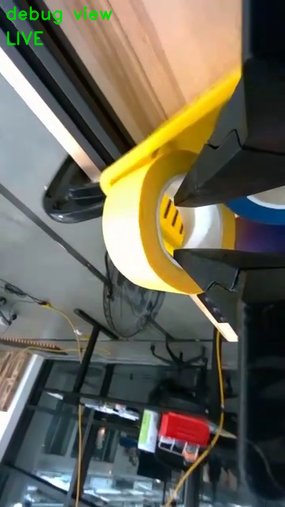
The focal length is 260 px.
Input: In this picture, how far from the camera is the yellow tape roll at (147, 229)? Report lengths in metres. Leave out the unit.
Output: 0.09
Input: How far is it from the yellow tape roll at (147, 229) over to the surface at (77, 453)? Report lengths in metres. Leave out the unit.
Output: 4.54
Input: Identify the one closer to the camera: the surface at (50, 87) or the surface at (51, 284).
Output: surface at (50, 87)
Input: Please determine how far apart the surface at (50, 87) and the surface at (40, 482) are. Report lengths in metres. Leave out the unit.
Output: 4.82
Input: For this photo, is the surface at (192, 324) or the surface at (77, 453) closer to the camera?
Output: surface at (192, 324)
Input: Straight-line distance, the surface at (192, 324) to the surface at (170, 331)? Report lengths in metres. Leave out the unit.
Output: 0.34
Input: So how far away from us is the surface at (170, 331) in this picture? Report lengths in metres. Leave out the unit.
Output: 2.59
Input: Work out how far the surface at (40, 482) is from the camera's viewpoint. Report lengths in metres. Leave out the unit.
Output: 3.45
